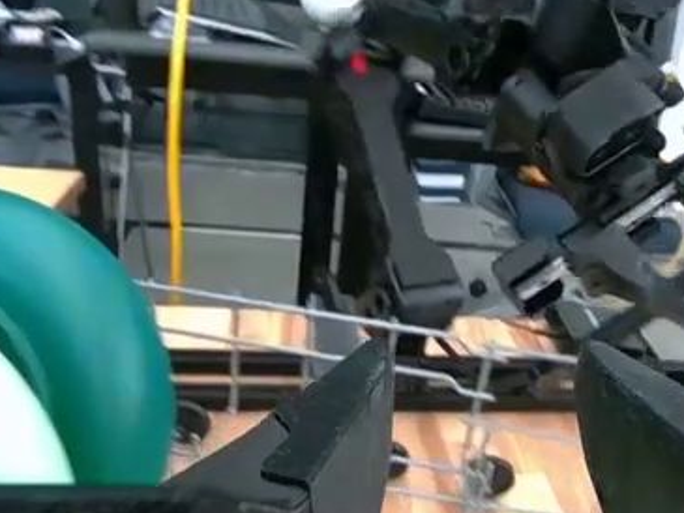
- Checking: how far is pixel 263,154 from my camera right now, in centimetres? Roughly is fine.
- 297 centimetres
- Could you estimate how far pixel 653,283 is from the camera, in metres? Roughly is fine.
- 0.32 metres
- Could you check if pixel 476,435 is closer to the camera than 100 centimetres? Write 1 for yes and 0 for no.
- 1
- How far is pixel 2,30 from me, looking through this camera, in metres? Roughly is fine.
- 1.57 metres
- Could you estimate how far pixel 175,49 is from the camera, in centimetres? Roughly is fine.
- 74 centimetres
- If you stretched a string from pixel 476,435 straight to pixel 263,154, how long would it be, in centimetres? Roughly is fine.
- 254 centimetres
